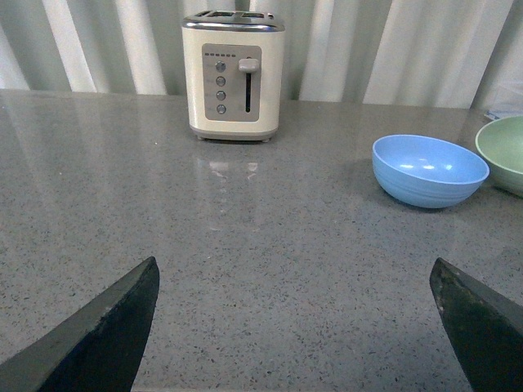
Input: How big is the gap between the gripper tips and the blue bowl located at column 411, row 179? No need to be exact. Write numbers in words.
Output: Thirty centimetres
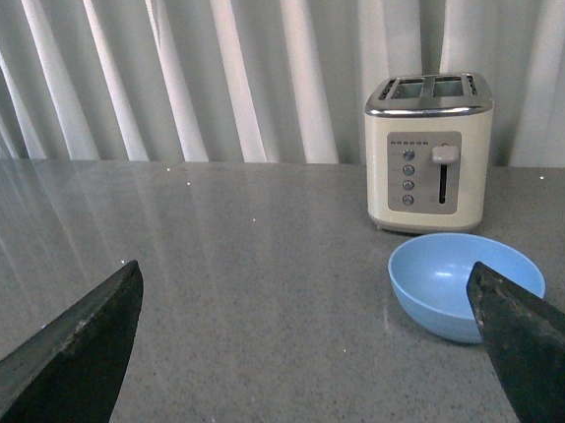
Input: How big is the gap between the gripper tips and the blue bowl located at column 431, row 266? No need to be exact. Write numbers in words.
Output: Thirty-eight centimetres
